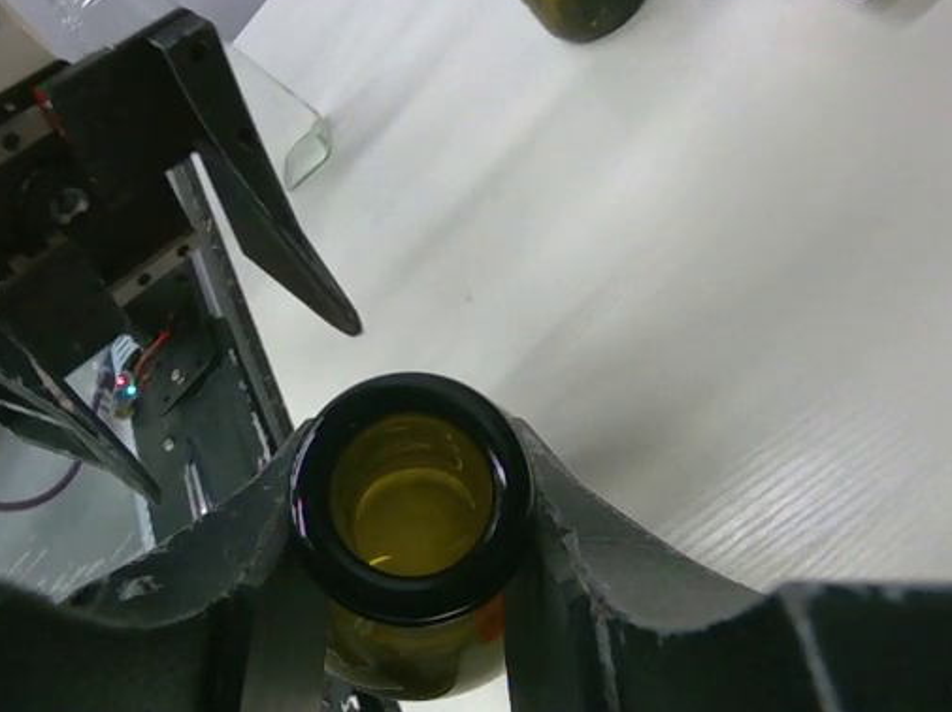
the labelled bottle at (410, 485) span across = 0.026 meters.
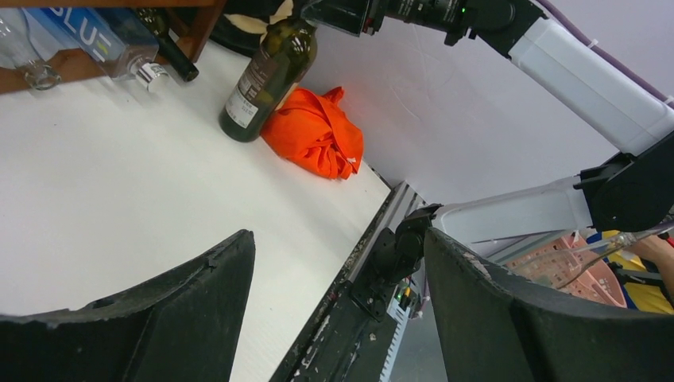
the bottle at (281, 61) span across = 0.072 meters.
